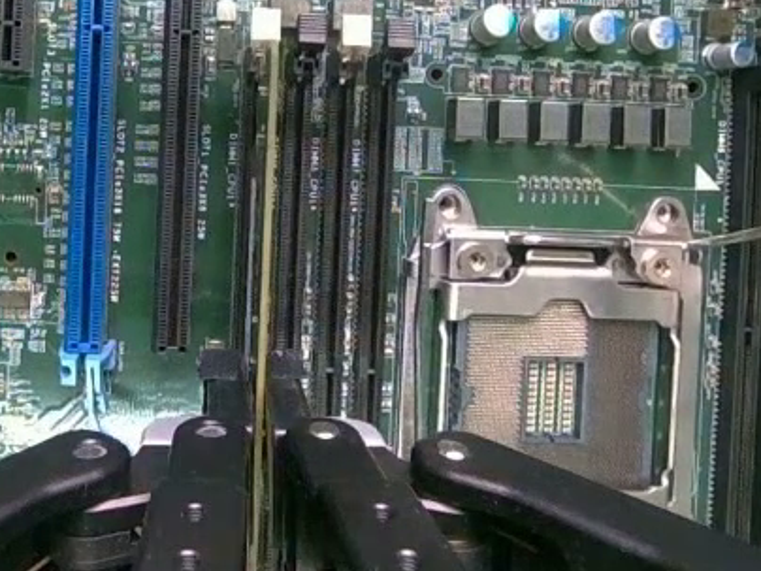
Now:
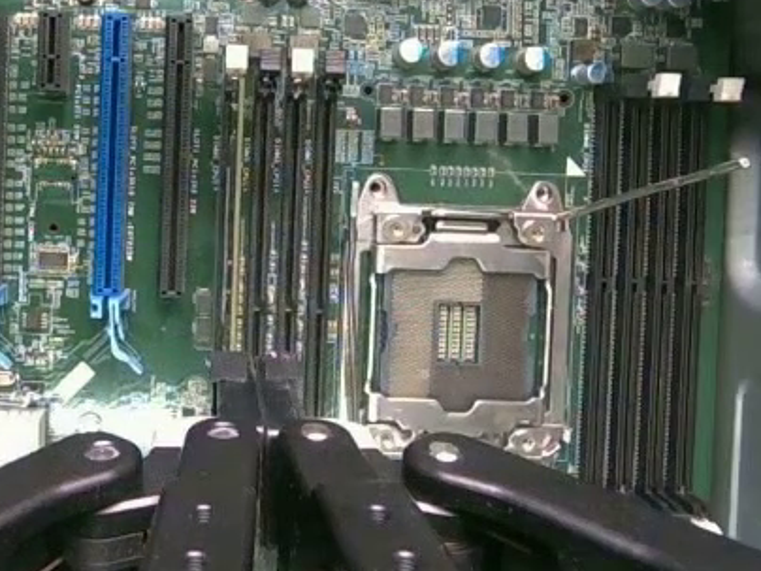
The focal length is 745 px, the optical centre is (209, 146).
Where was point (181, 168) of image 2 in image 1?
[186, 178]
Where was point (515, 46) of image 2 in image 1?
[630, 17]
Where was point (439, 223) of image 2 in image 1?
[531, 252]
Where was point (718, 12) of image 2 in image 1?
out of view
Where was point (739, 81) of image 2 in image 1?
out of view
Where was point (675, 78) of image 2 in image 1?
out of view
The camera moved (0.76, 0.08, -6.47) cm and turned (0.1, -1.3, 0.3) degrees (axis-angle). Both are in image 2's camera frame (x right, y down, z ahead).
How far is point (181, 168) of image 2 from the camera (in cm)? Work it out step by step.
In image 1: (186, 178)
Lens distortion: small
Without the rotation = (186, 178) rotated by (-0.1, 1.3, -0.3) degrees = (203, 179)
Parallax in x = 203 - 181 = 22 px
Pixels from centre = 203 - 209 = -6 px
Depth = (focal length * move right - pixels from centre * move ahead) / parallax = (745 * 0.76 - (-6) * (-6.47)) / 22 = (566.2 - 38.82) / 22 = 527.38 / 22 = 24.0 cm
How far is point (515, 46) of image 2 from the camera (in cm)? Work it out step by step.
In image 1: (630, 17)
Lens distortion: small
Without the rotation = (630, 17) rotated by (-0.1, 1.3, -0.3) degrees = (652, 14)
Parallax in x = 652 - 515 = 137 px
Pixels from centre = 652 - 209 = 443 px
Depth = (focal length * move right - pixels from centre * move ahead) / parallax = (745 * 0.76 - 443 * (-6.47)) / 137 = (566.2 - (-2866.21)) / 137 = 3432.41 / 137 = 25.1 cm
